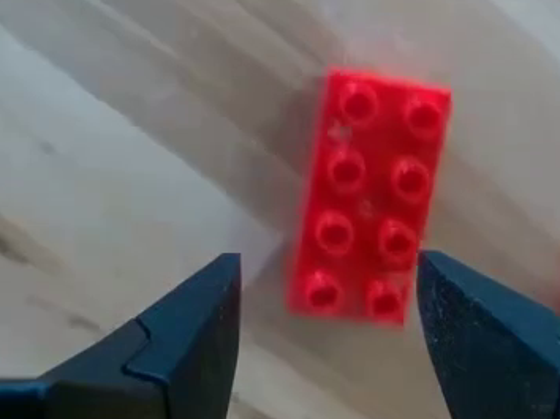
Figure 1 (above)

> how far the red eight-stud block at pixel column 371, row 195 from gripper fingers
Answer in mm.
28 millimeters
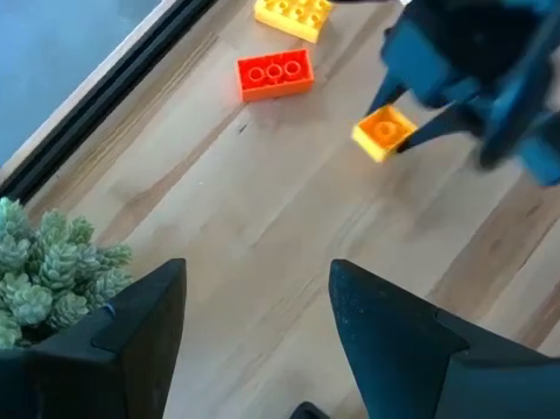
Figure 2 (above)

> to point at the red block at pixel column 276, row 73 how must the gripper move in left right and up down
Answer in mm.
Right by 30 millimeters and up by 58 millimeters
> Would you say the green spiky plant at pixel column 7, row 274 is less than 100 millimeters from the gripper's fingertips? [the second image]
No
